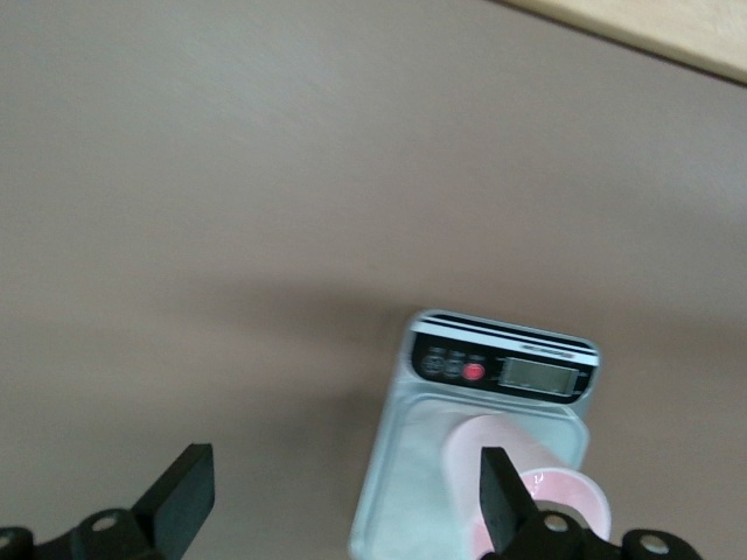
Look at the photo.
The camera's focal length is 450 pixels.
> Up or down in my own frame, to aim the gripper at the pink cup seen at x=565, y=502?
down
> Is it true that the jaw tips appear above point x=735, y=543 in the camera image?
yes
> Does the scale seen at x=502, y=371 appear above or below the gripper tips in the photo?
above
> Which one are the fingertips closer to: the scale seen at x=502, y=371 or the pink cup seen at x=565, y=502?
the pink cup
